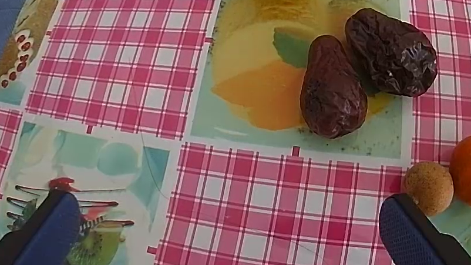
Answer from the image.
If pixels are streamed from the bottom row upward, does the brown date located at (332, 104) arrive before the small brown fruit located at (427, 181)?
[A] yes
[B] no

[B]

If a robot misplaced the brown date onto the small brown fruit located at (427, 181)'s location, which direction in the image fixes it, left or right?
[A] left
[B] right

[A]

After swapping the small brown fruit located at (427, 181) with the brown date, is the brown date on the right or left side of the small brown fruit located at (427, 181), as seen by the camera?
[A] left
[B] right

[B]

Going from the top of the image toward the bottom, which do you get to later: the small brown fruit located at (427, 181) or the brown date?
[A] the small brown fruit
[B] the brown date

[A]

